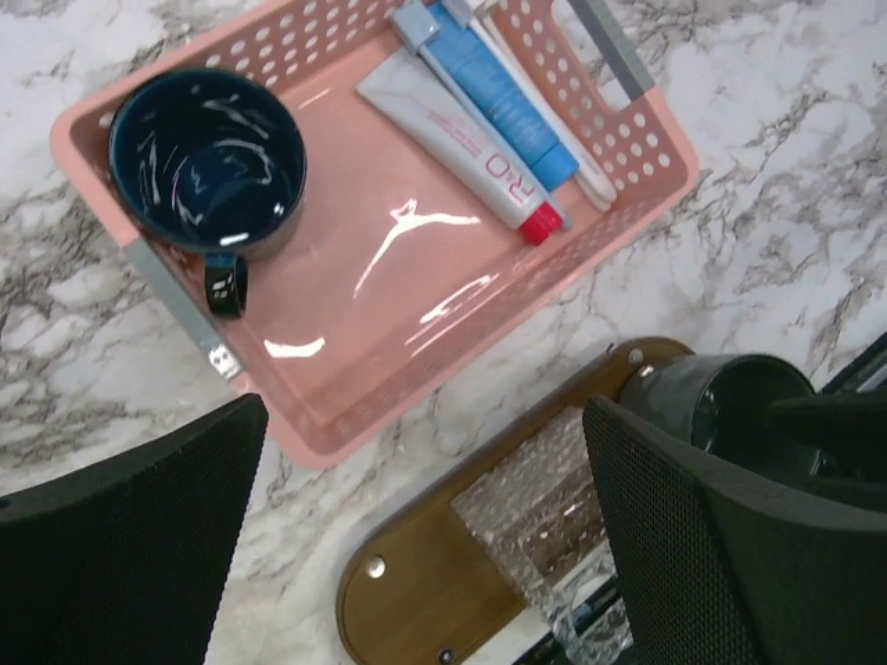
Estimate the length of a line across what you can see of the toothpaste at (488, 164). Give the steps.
True span ≈ 16.2 cm
Edges: (378, 66), (559, 228)
Span in the image = √((559 − 378)² + (228 − 66)²) = 243 px
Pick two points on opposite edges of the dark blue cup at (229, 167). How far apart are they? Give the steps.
True span ≈ 8.8 cm
Edges: (151, 234), (291, 116)
Span in the image = √((291 − 151)² + (234 − 116)²) = 183 px
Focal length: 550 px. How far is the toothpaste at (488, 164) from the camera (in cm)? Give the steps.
Distance = focal length × true span ÷ span in the image = 550 × 16.2 ÷ 243 = 36.7 cm
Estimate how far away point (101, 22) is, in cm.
32.7
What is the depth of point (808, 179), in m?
0.46
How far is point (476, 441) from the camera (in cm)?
38.0
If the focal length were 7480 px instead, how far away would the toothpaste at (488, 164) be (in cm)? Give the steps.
Distance = focal length × true span ÷ span in the image = 7480 × 16.2 ÷ 243 = 498.7 cm
